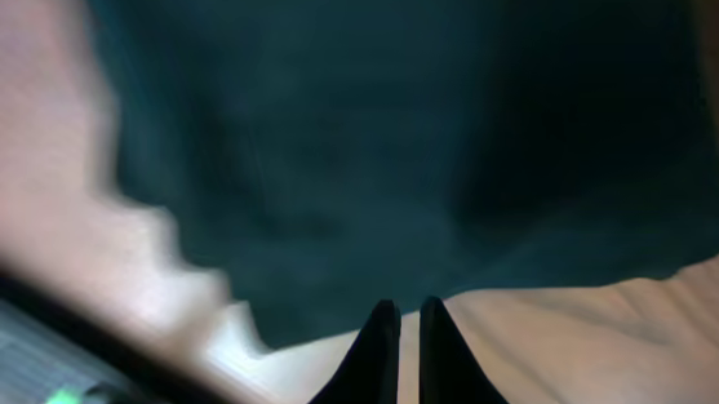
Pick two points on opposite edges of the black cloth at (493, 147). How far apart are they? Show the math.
True size ≈ 24.8 cm
Endpoints: (118, 147), (715, 147)
Apparent size = 715 − 118 = 597 px
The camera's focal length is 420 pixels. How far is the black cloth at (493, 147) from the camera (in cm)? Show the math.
Depth = focal length × true size ÷ apparent size = 420 × 24.8 ÷ 597 = 17.4 cm
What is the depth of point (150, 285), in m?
0.21
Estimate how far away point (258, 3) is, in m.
0.15
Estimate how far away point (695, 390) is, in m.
0.21
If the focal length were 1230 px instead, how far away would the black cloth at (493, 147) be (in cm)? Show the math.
Depth = focal length × true size ÷ apparent size = 1230 × 24.8 ÷ 597 = 51.1 cm
